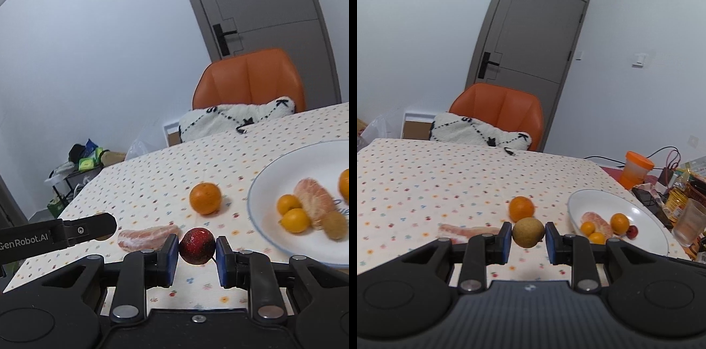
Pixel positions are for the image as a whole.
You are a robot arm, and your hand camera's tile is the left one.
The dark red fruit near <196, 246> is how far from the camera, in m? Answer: Approximately 0.125 m.
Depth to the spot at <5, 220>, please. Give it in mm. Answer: The camera is 2425 mm from the spot at <5, 220>.
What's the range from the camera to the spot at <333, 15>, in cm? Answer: Around 109.5 cm.
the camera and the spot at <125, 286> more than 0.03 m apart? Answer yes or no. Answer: yes
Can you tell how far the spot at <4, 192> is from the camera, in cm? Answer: Roughly 229.0 cm.
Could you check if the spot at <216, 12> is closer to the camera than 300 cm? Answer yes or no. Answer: yes
